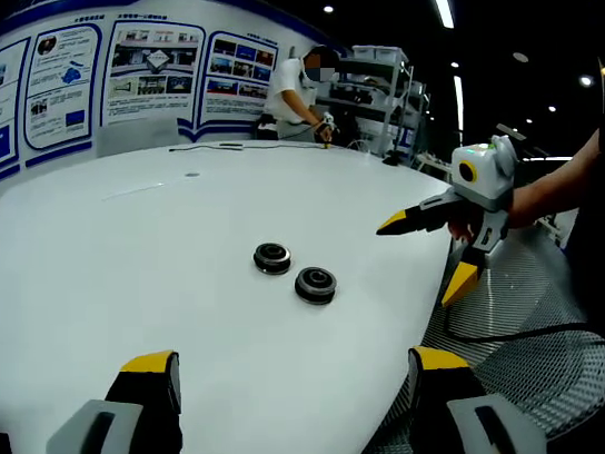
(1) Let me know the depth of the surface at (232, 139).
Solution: ~256.4 centimetres.
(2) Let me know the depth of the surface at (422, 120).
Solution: ~329.5 centimetres.
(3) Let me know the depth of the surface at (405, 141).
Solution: ~345.3 centimetres.
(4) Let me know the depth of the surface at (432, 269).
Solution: ~33.8 centimetres.
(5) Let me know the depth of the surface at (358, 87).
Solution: ~232.6 centimetres.
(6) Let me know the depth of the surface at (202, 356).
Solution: ~15.6 centimetres.
